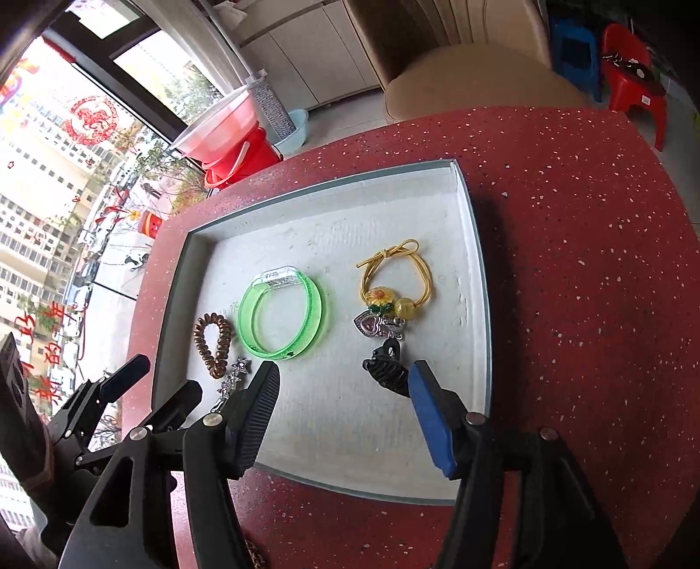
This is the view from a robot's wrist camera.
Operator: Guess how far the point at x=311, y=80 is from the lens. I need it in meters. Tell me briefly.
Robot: Roughly 1.065 meters from the viewpoint.
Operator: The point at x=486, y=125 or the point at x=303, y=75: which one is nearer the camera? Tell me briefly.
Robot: It's the point at x=486, y=125.
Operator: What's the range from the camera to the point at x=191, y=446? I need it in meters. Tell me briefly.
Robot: That's 0.062 meters.
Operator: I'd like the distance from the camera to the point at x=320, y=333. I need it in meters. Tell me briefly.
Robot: Its depth is about 0.193 meters.
